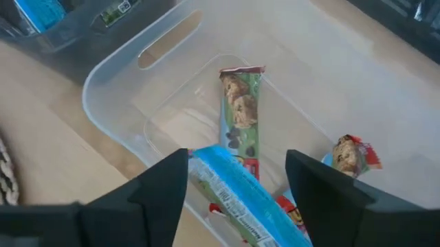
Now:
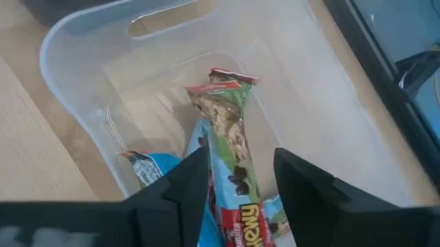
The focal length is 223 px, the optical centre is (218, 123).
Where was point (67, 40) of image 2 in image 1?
[99, 90]
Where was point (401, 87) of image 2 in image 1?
[419, 19]
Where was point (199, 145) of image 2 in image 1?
[228, 139]
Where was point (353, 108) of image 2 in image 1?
[372, 59]
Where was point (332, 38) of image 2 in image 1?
[327, 0]
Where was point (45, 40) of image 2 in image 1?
[84, 96]
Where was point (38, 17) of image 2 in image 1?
[74, 80]
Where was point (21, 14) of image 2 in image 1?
[63, 83]
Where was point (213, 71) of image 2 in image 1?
[222, 72]
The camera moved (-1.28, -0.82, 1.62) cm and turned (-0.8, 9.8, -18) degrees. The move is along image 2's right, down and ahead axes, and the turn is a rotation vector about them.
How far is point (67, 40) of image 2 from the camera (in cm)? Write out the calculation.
Same point in image 1: (99, 90)
Lens distortion: small
Corrected for the turn = (99, 90) rotated by (0.8, -9.8, 18) degrees = (64, 37)
Disparity in x = 64 - 67 = -3 px, too small to triangulate
Depth by eye ≈ 15.8 cm
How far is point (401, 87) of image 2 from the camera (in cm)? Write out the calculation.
Same point in image 1: (419, 19)
Lens distortion: small
Corrected for the turn = (419, 19) rotated by (0.8, -9.8, 18) degrees = (378, 83)
Disparity in x = 378 - 401 = -23 px
Pixels from centre = 378 - 218 = 160 px
Depth = (focal length × move right - pixels from centre × move ahead) / disparity = (223 × (-1.28) - 160 × 1.62) / (-23) = (-285.44 - 259.2) / (-23) = -544.64 / (-23) = 23.7 cm
